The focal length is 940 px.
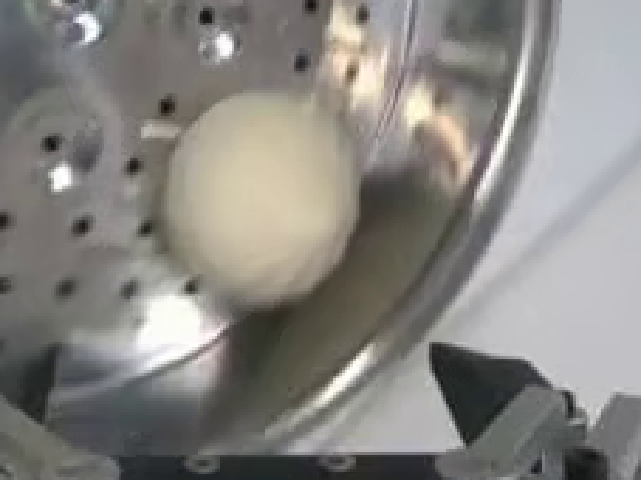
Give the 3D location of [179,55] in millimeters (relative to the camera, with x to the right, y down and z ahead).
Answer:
(-51, -66, 326)

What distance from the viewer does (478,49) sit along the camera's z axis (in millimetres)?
352

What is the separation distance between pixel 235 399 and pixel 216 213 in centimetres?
6.4

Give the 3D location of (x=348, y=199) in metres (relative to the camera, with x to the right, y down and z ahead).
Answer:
(0.009, -0.015, 0.333)

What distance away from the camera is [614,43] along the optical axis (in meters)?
0.669

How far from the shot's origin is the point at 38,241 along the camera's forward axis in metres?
0.314

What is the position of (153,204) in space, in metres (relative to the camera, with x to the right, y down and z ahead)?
(-0.061, -0.013, 0.334)

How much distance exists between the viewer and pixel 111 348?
0.340 m

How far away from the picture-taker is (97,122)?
1.034 ft

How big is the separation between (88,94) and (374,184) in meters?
0.119

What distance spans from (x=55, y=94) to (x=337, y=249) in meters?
0.113

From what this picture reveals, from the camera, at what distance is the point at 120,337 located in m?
0.341

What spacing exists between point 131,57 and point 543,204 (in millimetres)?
415

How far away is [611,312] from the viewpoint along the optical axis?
24.35 inches

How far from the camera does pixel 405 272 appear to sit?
0.336 metres

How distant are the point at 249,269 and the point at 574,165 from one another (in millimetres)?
407

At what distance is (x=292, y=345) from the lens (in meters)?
0.335
